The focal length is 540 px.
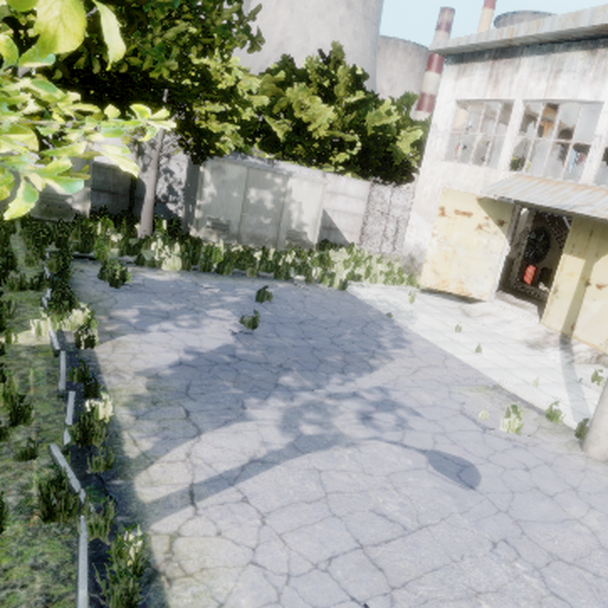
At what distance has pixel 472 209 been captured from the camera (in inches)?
780

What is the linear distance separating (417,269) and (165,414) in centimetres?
1826

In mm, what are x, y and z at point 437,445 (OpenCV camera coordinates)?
(2258, 2384, 8631)

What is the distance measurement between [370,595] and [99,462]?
11.5 feet

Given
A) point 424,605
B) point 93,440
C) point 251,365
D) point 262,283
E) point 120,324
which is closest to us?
point 424,605

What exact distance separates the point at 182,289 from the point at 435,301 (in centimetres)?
983

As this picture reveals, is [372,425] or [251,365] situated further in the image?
[251,365]

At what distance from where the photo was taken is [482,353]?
14.5 m

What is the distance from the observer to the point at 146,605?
4.89m

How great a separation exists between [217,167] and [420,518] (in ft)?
59.7

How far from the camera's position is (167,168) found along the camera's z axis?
25.3m

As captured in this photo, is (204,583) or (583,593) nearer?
(204,583)

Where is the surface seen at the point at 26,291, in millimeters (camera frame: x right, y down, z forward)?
(-5829, -218, 12879)

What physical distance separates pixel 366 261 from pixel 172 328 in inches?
555

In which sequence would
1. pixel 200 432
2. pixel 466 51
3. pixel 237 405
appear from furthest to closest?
pixel 466 51 → pixel 237 405 → pixel 200 432

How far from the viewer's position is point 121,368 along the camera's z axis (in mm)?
9713

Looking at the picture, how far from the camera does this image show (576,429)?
386 inches

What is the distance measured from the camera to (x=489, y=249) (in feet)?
65.5

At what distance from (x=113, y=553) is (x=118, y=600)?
45cm

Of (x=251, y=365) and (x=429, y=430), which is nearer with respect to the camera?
(x=429, y=430)

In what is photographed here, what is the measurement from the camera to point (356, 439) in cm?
845

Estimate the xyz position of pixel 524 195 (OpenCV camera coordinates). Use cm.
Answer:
(753, -367, 1744)

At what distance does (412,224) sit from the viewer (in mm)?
25348
